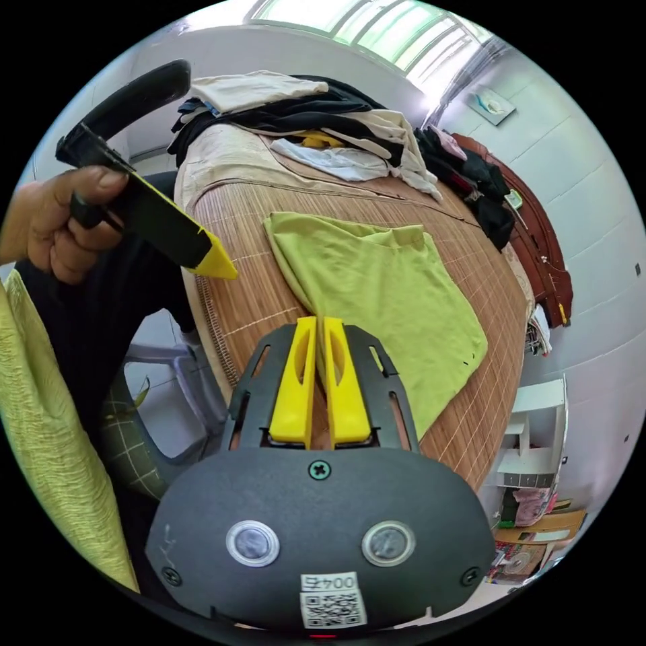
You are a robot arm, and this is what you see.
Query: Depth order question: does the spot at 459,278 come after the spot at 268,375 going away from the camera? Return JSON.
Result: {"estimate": true}
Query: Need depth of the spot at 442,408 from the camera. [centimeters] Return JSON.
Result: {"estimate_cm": 24.4}
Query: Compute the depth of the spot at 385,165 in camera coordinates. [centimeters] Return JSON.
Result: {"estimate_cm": 41.4}
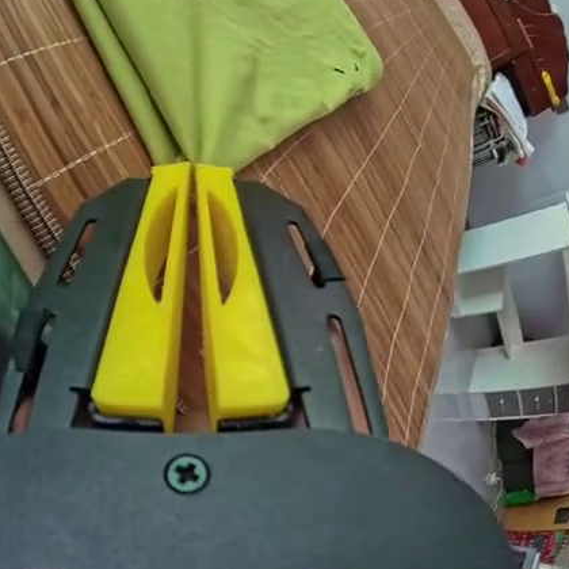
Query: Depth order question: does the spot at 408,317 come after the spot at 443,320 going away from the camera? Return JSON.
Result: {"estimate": false}
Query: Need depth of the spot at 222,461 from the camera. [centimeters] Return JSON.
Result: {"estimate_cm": 5.3}
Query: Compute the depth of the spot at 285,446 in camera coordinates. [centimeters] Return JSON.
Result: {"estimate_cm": 5.7}
